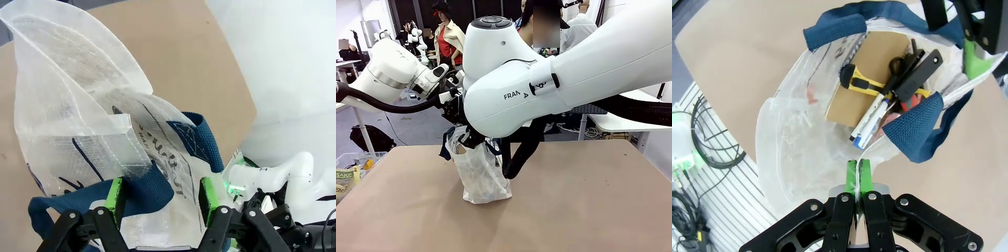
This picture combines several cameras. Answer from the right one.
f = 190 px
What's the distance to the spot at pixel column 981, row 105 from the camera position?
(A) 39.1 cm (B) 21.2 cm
A
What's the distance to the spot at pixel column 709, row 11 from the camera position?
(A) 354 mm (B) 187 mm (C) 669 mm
A
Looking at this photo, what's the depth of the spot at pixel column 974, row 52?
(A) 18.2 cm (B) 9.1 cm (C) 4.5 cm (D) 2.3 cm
B
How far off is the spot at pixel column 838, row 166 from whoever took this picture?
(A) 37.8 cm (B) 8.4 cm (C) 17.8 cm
A
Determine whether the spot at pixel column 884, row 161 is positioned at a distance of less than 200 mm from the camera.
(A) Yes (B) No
B
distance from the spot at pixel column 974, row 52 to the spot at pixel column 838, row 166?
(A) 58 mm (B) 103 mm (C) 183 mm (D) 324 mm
D
